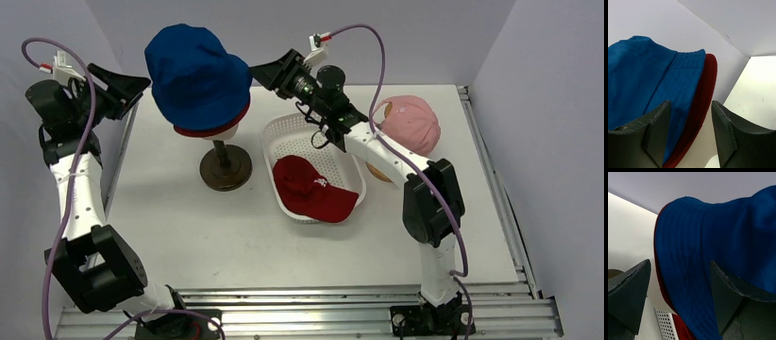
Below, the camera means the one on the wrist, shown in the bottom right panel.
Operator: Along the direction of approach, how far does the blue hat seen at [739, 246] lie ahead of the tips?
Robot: 0.007 m
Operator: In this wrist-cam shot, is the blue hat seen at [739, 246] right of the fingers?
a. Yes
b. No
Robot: a.
